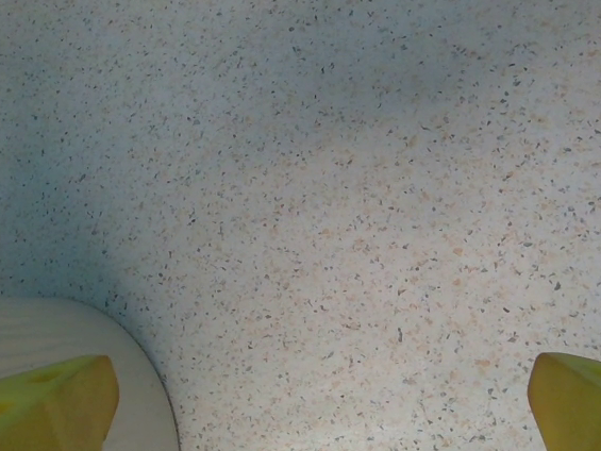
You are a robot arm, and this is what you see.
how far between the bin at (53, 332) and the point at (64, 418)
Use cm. 18.7
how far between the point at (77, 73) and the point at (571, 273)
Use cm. 36.9
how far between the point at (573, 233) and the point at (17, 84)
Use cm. 42.0
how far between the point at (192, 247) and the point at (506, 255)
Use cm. 19.3
